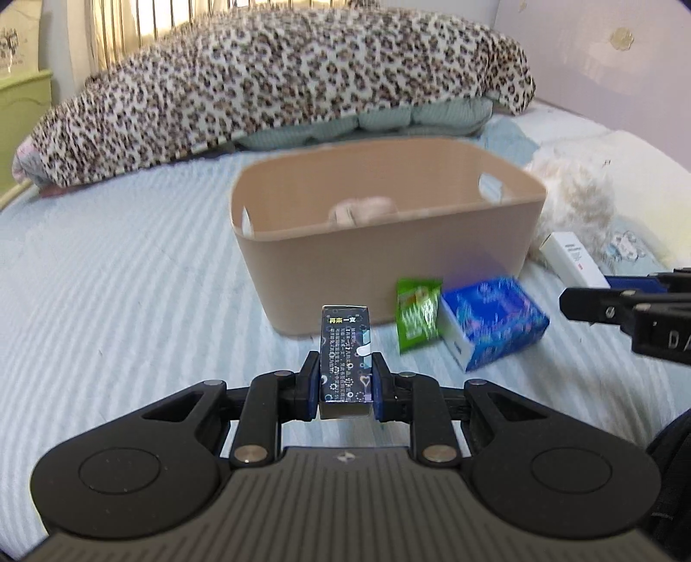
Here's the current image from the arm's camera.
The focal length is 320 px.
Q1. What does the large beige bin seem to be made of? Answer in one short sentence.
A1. It seems to be made of plastic.

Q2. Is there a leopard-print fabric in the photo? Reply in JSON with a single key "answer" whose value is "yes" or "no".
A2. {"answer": "yes"}

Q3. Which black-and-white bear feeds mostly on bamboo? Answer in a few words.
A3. The giant panda

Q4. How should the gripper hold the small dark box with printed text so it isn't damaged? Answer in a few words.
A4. Grip its sides gently, without crushing it.

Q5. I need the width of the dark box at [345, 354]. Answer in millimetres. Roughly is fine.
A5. Roughly 22 millimetres

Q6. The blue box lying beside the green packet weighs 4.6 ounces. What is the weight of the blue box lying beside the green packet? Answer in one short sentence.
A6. The blue box weighs 4.6 ounces.

